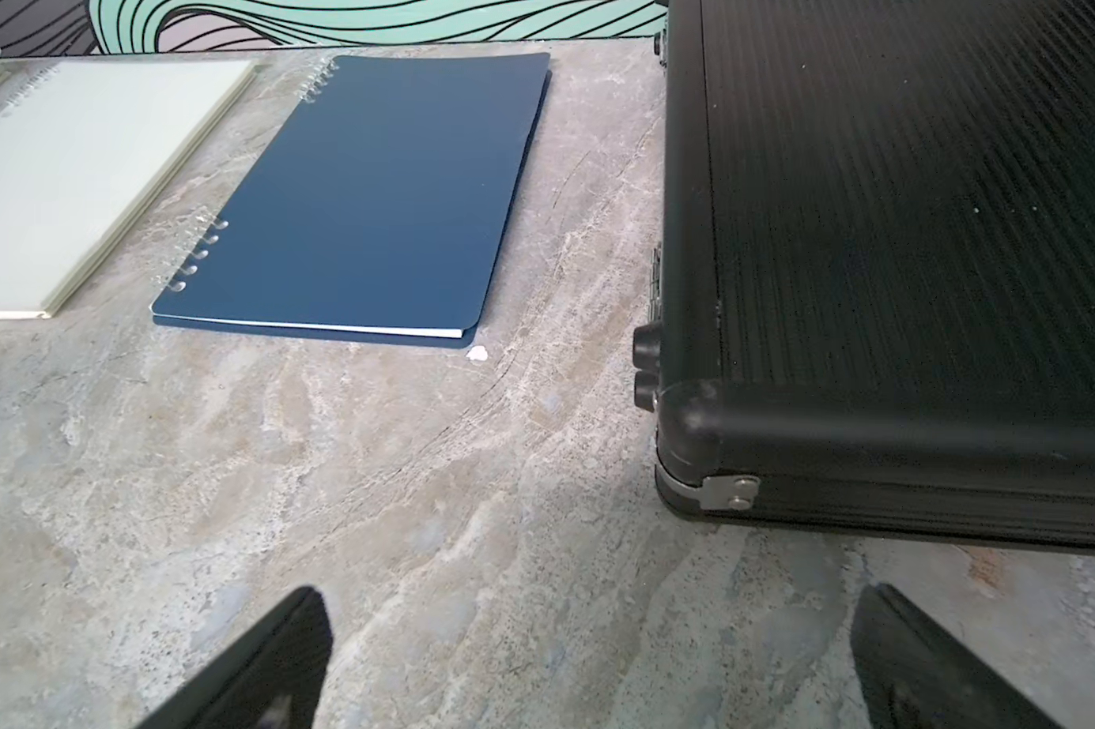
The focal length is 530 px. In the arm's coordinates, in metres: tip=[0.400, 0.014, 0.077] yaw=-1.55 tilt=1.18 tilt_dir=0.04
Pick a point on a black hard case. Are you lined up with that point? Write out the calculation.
Black hard case: at (989, 328)
Going straight down, the gripper lands at: (587, 692)
Offset right in the picture ≈ 0.110 m
Offset up in the picture ≈ 0.069 m
Picture right, in the arm's axes = (cos(yaw), sin(yaw)) = (cos(-1.55), sin(-1.55)) = (0.021, -1.000)
Picture up, in the arm's axes = (-sin(yaw), cos(yaw)) = (1.000, 0.021)
Move = offset right × picture right + offset up × picture up = 0.110 × (0.021, -1.000) + 0.069 × (1.000, 0.021) = (0.071, -0.109) m
Goal = tip + move = (0.400, 0.014) + (0.071, -0.109) = (0.471, -0.095) m
Length of the move = √(0.071² + (-0.109)²) = 0.130 m
Lined up (within 0.02 m)? 0.130 ≥ 0.02, so no
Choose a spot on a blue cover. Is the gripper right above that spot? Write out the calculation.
Blue cover: at (368, 210)
Going straight down, the gripper lands at: (587, 692)
Offset right in the picture ≈ -0.113 m
Offset up in the picture ≈ 0.192 m
Picture right, in the arm's axes = (cos(yaw), sin(yaw)) = (cos(-1.55), sin(-1.55)) = (0.021, -1.000)
Picture up, in the arm's axes = (-sin(yaw), cos(yaw)) = (1.000, 0.021)
Move = offset right × picture right + offset up × picture up = -0.113 × (0.021, -1.000) + 0.192 × (1.000, 0.021) = (0.190, 0.117) m
Goal = tip + move = (0.400, 0.014) + (0.190, 0.117) = (0.590, 0.131) m
Length of the move = √(0.190² + 0.117²) = 0.223 m
Lined up (within 0.02 m)? 0.223 ≥ 0.02, so no
